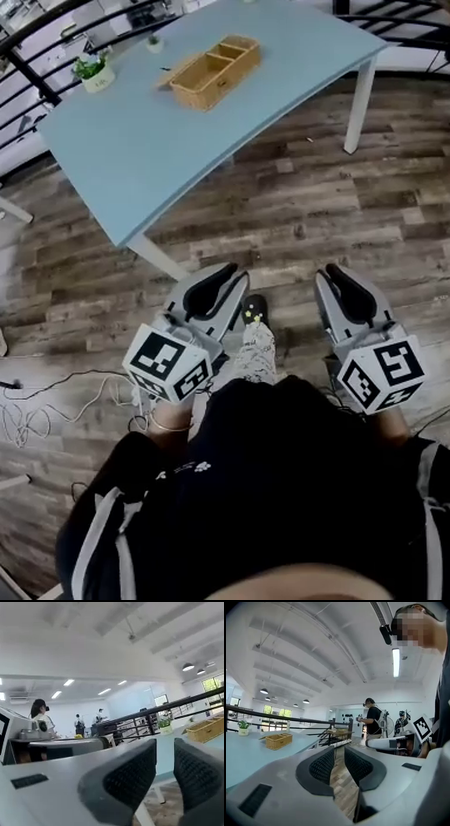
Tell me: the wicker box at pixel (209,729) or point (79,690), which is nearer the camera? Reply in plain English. The wicker box at pixel (209,729) is nearer.
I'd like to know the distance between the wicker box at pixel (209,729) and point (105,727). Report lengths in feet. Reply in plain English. ~9.2 feet
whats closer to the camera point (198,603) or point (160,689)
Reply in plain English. Point (198,603) is closest.
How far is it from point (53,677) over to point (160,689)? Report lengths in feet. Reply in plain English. It's about 14.9 feet.
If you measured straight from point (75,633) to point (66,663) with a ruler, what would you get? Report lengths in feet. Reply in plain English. I'd say 3.0 feet.
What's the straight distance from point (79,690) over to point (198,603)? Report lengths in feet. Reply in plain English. The distance is about 20.0 feet.
